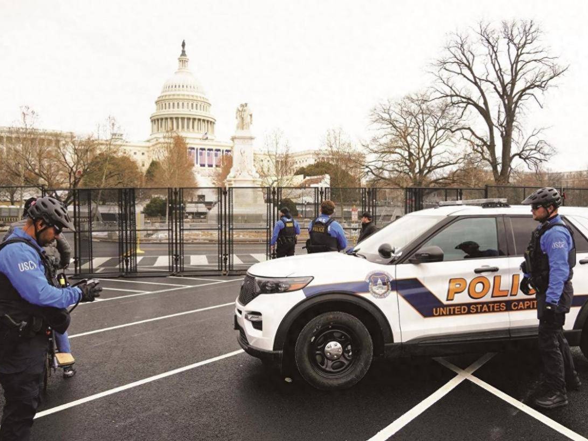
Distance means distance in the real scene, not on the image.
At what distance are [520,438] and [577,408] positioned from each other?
3.12ft

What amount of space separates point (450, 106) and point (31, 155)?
113 feet

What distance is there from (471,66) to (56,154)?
35.4m

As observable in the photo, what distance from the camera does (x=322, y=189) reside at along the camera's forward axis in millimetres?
15235

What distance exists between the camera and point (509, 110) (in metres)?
33.7

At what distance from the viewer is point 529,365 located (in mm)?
5557

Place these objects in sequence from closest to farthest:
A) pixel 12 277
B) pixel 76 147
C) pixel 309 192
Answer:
pixel 12 277
pixel 309 192
pixel 76 147

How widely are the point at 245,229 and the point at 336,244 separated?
22.3ft

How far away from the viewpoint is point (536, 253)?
4.46m

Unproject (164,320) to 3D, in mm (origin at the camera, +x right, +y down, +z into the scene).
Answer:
(-2187, 1696, 8282)

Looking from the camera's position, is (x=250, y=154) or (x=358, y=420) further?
(x=250, y=154)

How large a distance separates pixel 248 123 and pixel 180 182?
95.5 ft

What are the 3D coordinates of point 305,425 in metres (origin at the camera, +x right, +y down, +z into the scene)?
(0.10, 1.74, 4.11)

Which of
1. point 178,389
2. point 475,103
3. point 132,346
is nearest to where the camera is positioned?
point 178,389

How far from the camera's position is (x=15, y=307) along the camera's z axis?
11.0ft

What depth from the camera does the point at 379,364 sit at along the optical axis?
18.9ft

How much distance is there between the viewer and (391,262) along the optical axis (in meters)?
4.91

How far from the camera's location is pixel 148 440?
3.89m

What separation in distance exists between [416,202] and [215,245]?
10.6 meters

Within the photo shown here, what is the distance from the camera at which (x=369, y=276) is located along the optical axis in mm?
4803

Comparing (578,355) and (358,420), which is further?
(578,355)

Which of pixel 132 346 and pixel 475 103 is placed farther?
pixel 475 103

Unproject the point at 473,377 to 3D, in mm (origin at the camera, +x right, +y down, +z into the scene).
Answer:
(1952, 1705, 5185)
